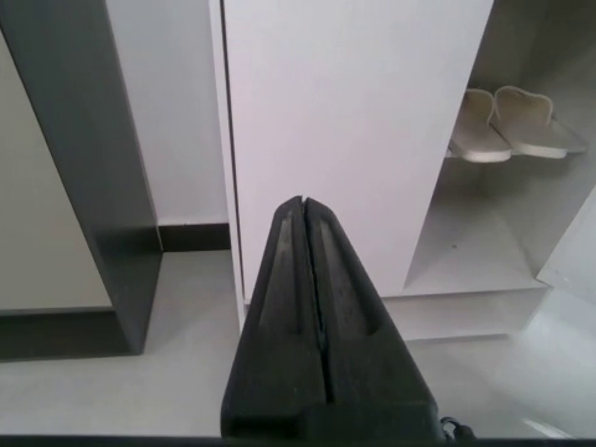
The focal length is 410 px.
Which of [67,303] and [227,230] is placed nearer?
[67,303]

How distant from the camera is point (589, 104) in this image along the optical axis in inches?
21.06

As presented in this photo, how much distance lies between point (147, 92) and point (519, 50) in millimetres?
570

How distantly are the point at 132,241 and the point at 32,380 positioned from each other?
26.3 cm

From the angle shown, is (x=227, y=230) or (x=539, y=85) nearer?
(x=539, y=85)

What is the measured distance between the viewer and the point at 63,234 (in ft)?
1.483

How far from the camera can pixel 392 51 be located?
37.2cm

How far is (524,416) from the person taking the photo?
627 mm

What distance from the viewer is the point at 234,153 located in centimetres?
41.1

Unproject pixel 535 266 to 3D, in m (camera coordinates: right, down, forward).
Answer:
(0.349, 0.064, 0.631)

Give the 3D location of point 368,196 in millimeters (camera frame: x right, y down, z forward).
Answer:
(78, -30, 479)

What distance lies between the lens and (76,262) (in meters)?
0.485

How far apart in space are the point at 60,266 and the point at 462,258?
57.5 cm

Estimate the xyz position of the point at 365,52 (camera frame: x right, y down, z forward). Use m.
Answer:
(0.058, -0.149, 0.368)

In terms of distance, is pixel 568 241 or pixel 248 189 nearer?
pixel 248 189

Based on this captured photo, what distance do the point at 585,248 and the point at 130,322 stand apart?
0.635m

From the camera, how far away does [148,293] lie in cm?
69.4

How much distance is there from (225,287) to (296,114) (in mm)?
440

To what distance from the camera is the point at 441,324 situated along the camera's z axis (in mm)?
684

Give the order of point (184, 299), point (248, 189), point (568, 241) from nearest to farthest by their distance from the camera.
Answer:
1. point (248, 189)
2. point (568, 241)
3. point (184, 299)

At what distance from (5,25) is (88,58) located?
0.542 feet

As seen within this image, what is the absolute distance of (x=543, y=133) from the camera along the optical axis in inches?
21.45

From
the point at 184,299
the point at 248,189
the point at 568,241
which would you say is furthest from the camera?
the point at 184,299
